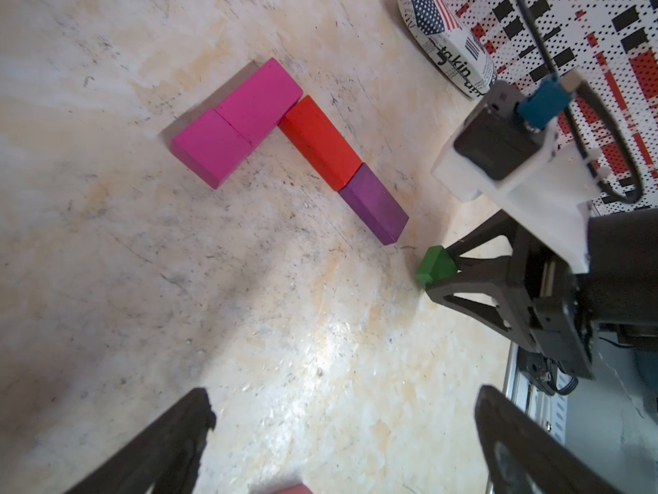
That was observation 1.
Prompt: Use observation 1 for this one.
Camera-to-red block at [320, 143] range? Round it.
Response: 8 inches or so.

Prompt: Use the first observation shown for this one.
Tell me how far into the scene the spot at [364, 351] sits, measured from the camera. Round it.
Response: About 8 inches.

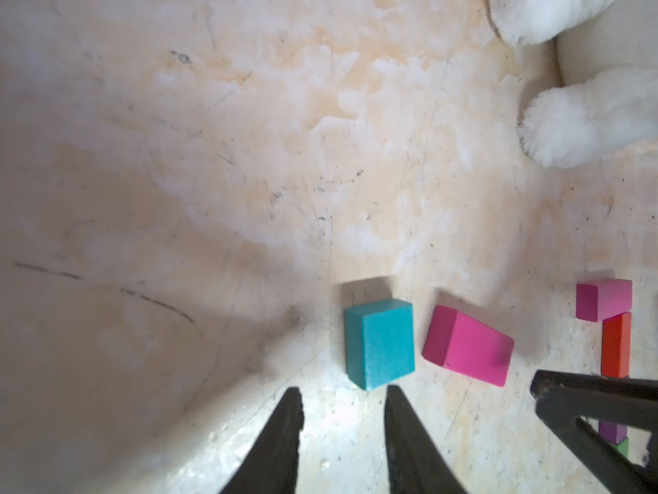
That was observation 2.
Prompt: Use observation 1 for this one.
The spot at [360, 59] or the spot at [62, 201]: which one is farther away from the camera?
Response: Looks like the spot at [360, 59].

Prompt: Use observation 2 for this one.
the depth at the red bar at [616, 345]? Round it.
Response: I'd say 10 inches.

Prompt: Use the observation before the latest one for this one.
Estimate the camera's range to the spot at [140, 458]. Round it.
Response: Looks like 3 inches.

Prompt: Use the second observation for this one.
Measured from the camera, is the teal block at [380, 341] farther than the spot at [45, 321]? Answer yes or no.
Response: yes

